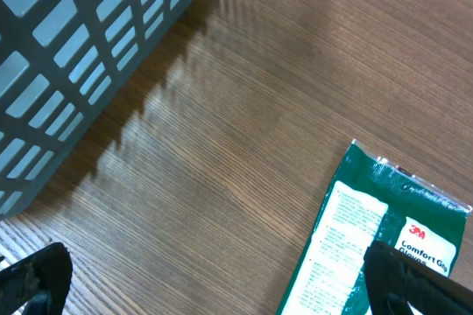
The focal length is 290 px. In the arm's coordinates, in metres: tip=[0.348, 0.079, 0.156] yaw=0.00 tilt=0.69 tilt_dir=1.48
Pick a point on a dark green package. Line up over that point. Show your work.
Dark green package: at (383, 206)
Going straight down, the gripper lands at: (206, 236)
Gap right in the picture: about 0.166 m
Gap up in the picture: about 0.029 m
Picture right, in the arm's axes = (cos(yaw), sin(yaw)) = (cos(0.00), sin(0.00)) = (1.000, 0.000)
Picture up, in the arm's axes = (-sin(yaw), cos(yaw)) = (0.000, 1.000)
Move = gap right * picture right + gap up * picture up = 0.166 * (1.000, 0.000) + 0.029 * (0.000, 1.000) = (0.166, 0.029) m
Target = tip + move = (0.348, 0.079) + (0.166, 0.029) = (0.514, 0.108) m
Length of the move = sqrt(0.166^2 + 0.029^2) = 0.169 m
Lined up to begin with (within 0.02 m)? 0.169 >= 0.02, so no
